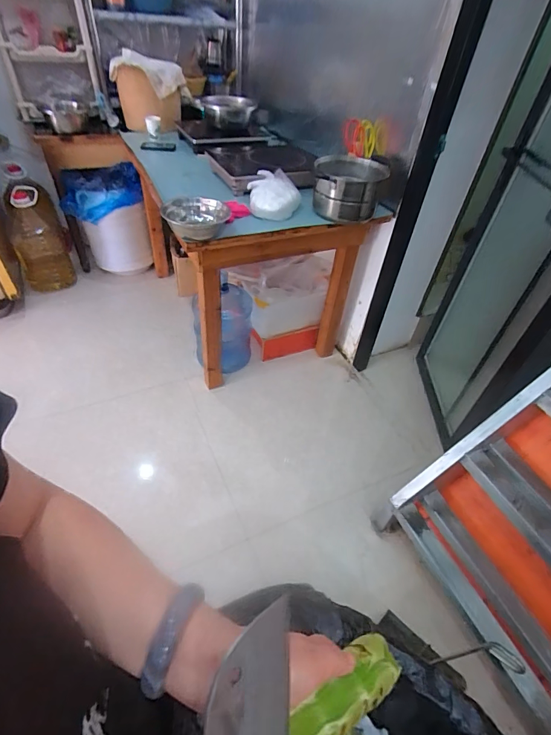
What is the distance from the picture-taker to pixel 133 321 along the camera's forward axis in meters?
2.199

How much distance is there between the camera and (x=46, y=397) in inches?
62.32

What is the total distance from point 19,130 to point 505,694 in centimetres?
328.3

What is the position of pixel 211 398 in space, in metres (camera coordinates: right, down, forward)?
(-0.297, 0.145, 1.744)

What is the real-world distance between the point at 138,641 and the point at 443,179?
165.9cm

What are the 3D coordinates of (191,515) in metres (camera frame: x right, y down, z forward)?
(-0.310, 0.550, 1.386)

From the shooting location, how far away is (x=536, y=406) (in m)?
1.046

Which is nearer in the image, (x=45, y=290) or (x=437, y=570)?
(x=437, y=570)

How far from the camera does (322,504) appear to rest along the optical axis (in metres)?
1.436

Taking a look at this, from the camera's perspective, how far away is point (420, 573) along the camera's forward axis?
1.272m

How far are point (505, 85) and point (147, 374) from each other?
184.1 centimetres

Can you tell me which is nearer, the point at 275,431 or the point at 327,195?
the point at 327,195

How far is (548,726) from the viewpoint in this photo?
0.871 meters

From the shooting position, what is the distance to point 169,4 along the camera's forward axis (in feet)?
6.599

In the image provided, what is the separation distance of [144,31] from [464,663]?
3099 mm

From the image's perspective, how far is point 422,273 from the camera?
1.819m

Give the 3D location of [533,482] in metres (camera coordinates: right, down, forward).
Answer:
(0.711, 0.316, 1.031)

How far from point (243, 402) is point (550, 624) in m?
1.270

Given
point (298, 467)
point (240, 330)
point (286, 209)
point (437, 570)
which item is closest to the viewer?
point (437, 570)

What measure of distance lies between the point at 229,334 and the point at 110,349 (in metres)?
0.665

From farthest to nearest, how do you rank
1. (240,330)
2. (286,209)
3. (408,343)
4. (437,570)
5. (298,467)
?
(408,343) → (240,330) → (298,467) → (286,209) → (437,570)

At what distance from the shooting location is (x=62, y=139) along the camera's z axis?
187.9 centimetres

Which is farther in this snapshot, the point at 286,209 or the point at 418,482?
the point at 286,209
